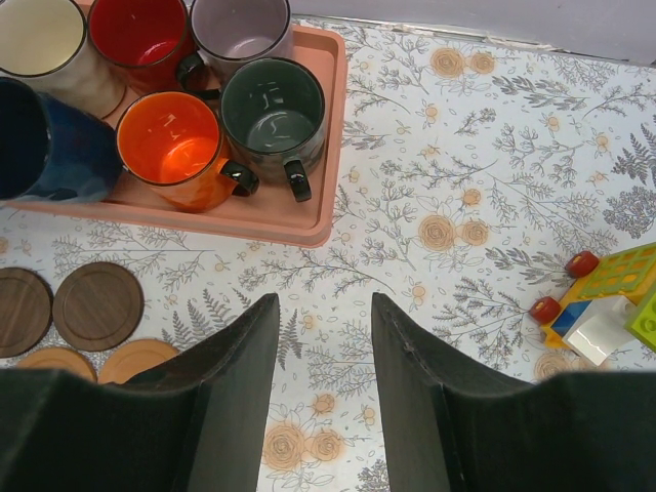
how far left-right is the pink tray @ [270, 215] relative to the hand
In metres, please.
0.059 m to the left
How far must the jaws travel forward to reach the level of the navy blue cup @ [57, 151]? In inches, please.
6.3 in
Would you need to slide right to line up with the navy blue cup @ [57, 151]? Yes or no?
No
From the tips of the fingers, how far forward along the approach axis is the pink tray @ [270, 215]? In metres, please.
0.210 m
